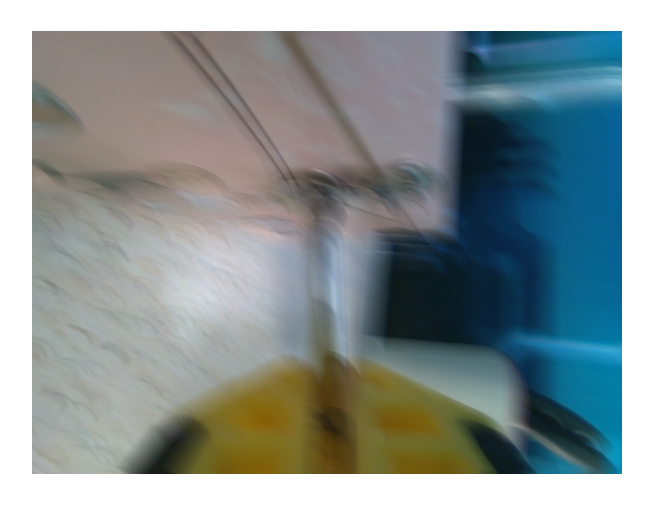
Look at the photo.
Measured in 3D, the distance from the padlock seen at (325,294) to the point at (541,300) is 68 cm.
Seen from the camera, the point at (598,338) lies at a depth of 60 cm.
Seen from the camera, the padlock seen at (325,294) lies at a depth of 8 cm.
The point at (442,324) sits 68 cm from the camera.
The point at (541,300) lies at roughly 64 cm from the camera.
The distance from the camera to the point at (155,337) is 15 cm.
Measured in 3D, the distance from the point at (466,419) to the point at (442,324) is 65 cm.
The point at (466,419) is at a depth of 6 cm.
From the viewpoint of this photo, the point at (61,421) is 11 cm away.
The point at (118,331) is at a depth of 13 cm.
